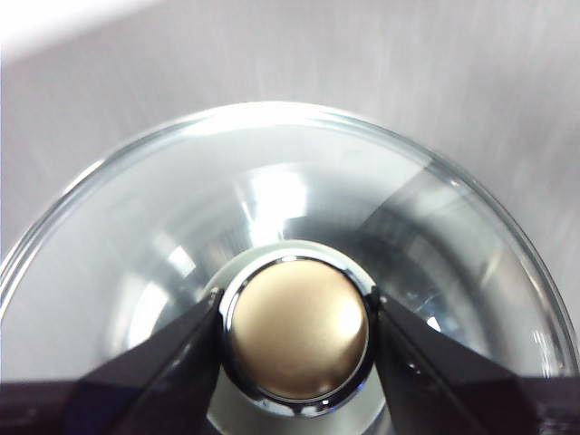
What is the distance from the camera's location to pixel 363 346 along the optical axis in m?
0.106

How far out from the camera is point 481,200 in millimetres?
186

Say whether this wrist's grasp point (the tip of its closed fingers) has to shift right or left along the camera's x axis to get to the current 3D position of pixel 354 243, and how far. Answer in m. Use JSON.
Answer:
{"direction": "right", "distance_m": 0.027}

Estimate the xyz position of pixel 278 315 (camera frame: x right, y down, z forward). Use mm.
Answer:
(-5, 25, 106)

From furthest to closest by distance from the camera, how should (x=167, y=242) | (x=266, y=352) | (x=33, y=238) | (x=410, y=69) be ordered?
(x=410, y=69)
(x=167, y=242)
(x=33, y=238)
(x=266, y=352)

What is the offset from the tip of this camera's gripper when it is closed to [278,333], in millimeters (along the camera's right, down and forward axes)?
(-4, 2, -29)

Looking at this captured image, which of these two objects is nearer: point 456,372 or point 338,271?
point 456,372

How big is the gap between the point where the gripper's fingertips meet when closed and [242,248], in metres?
0.059

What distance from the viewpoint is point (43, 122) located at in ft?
1.524

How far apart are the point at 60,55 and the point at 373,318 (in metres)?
0.546

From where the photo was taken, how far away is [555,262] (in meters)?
0.390

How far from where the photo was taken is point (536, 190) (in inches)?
16.59

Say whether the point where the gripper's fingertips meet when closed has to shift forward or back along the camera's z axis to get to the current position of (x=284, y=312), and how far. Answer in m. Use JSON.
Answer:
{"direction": "back", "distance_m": 0.027}

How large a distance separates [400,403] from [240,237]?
107 mm

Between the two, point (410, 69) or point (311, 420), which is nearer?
point (311, 420)

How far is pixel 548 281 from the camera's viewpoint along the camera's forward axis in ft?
0.557

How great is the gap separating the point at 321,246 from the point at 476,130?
0.398 metres

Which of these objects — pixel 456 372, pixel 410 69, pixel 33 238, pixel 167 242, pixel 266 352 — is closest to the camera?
pixel 456 372

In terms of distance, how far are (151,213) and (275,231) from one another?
5.5cm

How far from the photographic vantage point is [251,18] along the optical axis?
1.716 ft

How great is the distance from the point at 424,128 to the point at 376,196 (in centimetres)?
30.0

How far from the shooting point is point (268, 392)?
0.100m

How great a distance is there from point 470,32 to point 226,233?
0.471 meters

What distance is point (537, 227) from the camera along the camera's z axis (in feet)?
1.329

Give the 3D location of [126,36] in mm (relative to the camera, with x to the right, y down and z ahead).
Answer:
(-211, -225, 514)

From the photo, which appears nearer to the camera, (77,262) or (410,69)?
(77,262)

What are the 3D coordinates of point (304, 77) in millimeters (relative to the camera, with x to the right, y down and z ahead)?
(10, -167, 488)
